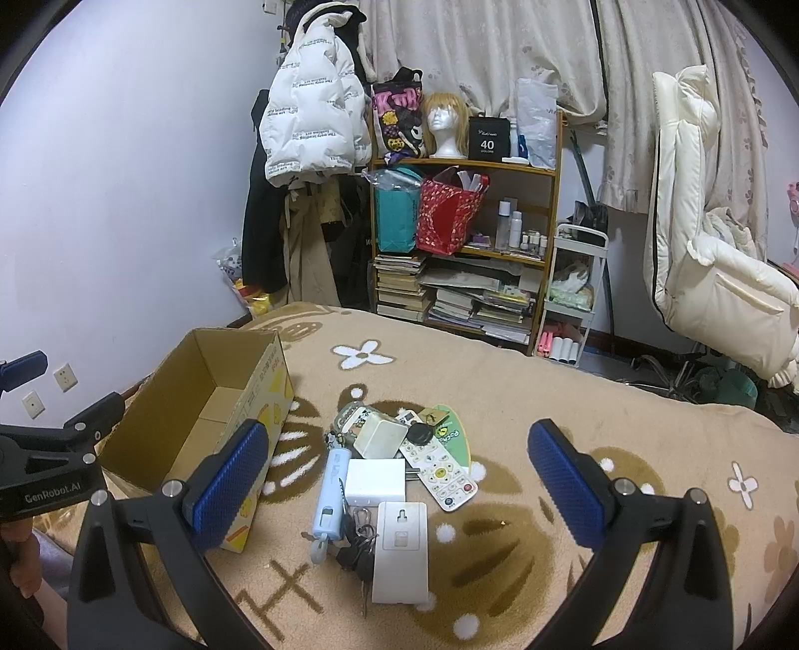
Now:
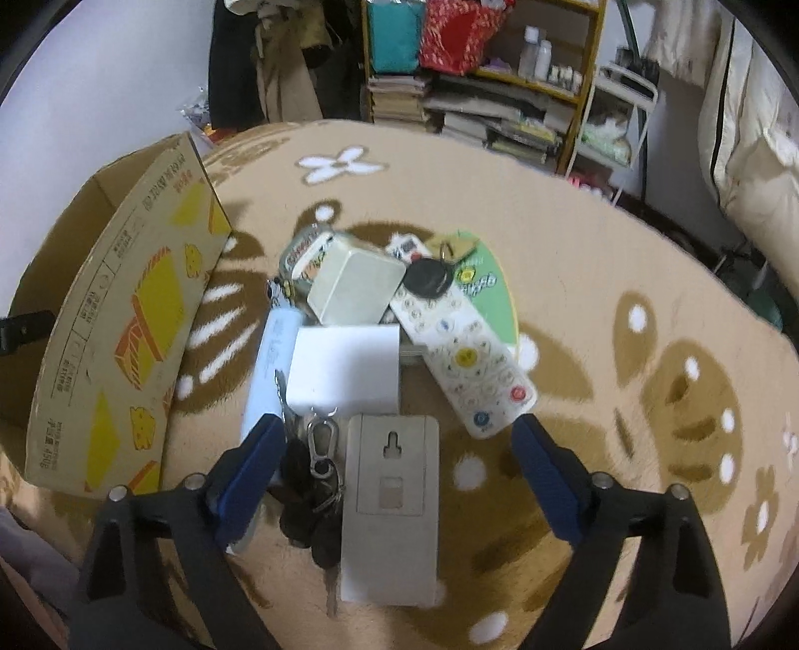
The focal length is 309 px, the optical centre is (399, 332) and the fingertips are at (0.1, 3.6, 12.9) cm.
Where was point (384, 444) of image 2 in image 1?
[397, 515]
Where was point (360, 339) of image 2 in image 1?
[384, 465]
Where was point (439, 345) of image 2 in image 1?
[426, 468]
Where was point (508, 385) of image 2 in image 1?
[462, 484]
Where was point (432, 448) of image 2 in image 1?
[423, 517]
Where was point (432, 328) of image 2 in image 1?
[422, 460]
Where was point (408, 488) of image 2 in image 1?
[410, 536]
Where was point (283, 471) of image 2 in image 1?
[342, 531]
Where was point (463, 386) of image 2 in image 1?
[439, 486]
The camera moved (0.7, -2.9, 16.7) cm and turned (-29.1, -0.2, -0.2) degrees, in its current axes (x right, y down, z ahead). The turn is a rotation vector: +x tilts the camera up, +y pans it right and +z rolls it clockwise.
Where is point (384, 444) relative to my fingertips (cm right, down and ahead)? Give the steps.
Same point in image 1: (397, 515)
Lens distortion: too large to triangulate
Depth by eye ≈ 15.5 cm
Right of the camera ≈ -0.8 cm
Down from the camera ≈ 5.9 cm
Offset = (right, down, depth) - fingertips = (-0.8, 5.9, 15.5) - (0.1, 3.6, 12.9) = (-0.9, 2.3, 2.6) cm
Between the fingers? no
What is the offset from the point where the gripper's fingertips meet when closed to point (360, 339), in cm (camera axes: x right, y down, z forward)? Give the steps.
Same point in image 1: (384, 465)
Lens distortion: too large to triangulate
Depth by eye ≈ 17.6 cm
Right of the camera = (x - centre x) * depth / focal length = (360 - 399) * 17.6 / 309 = -2.2 cm
Down from the camera = (y - centre y) * depth / focal length = (339 - 332) * 17.6 / 309 = 0.4 cm
Offset = (right, down, depth) - fingertips = (-2.2, 0.4, 17.6) - (0.1, 3.6, 12.9) = (-2.3, -3.2, 4.7) cm
Between the fingers? no
